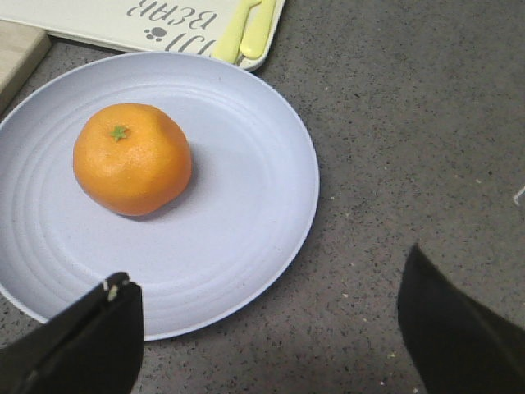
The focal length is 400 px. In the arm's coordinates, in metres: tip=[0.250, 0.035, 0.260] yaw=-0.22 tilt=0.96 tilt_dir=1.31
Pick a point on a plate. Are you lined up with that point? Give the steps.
Plate: pixel (201, 256)
Spot straight below the gripper: (256, 383)
Offset right in the image ≈ -0.038 m
Offset up in the image ≈ 0.078 m
Image right, in the arm's axes = (cos(yaw), sin(yaw)) = (cos(-0.22), sin(-0.22)) = (0.976, -0.218)
Image up, in the arm's axes = (-sin(yaw), cos(yaw)) = (0.218, 0.976)
Move = offset right · image right + offset up · image up = -0.038 · (0.976, -0.218) + 0.078 · (0.218, 0.976) = (-0.020, 0.084) m
Goal = tip + move = (0.250, 0.035) + (-0.020, 0.084) = (0.230, 0.119) m
Distance to move = √((-0.020)² + 0.084²) = 0.086 m
Lined up (within 0.02 m)? 0.086 ≥ 0.02, so no
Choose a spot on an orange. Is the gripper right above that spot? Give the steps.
Orange: pixel (132, 156)
Spot straight below the gripper: (256, 383)
Offset right in the image ≈ -0.077 m
Offset up in the image ≈ 0.114 m
Image right, in the arm's axes = (cos(yaw), sin(yaw)) = (cos(-0.22), sin(-0.22)) = (0.976, -0.218)
Image up, in the arm's axes = (-sin(yaw), cos(yaw)) = (0.218, 0.976)
Move = offset right · image right + offset up · image up = -0.077 · (0.976, -0.218) + 0.114 · (0.218, 0.976) = (-0.050, 0.128) m
Goal = tip + move = (0.250, 0.035) + (-0.050, 0.128) = (0.200, 0.163) m
Distance to move = √((-0.050)² + 0.128²) = 0.137 m
Lined up (within 0.02 m)? 0.137 ≥ 0.02, so no
